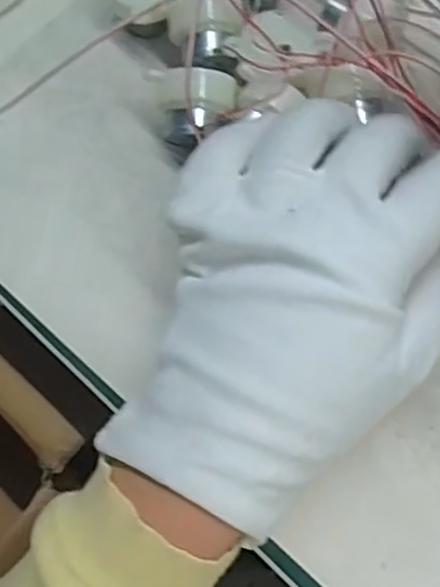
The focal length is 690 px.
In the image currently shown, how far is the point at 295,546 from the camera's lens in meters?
0.249

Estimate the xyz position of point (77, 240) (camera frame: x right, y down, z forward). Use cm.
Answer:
(-6.0, -2.2, 28.7)

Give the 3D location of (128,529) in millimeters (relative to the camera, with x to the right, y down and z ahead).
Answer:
(-28, 72, 206)

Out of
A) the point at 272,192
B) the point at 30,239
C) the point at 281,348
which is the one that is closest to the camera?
the point at 281,348

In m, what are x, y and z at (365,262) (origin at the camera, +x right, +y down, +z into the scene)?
(0.045, -0.009, 0.216)

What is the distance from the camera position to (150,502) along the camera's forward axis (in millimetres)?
206

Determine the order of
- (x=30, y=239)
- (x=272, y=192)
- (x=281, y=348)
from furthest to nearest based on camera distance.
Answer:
1. (x=30, y=239)
2. (x=272, y=192)
3. (x=281, y=348)

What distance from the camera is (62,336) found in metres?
0.273

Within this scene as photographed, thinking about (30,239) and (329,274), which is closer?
(329,274)

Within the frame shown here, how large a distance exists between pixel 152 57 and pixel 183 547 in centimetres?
21.5

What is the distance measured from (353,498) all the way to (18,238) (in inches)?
6.60

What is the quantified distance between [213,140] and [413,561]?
0.556 ft

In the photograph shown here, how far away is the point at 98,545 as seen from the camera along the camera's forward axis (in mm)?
209

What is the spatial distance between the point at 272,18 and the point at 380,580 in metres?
0.226

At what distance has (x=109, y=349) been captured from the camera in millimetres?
273

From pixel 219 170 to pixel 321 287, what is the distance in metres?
0.058

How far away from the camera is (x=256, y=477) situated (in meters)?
0.208

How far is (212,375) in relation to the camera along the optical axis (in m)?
0.215

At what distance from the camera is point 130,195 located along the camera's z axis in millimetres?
296

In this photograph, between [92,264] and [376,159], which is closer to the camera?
[376,159]

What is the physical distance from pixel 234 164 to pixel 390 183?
0.054m

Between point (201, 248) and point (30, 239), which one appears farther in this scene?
point (30, 239)

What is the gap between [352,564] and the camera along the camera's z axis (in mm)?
250
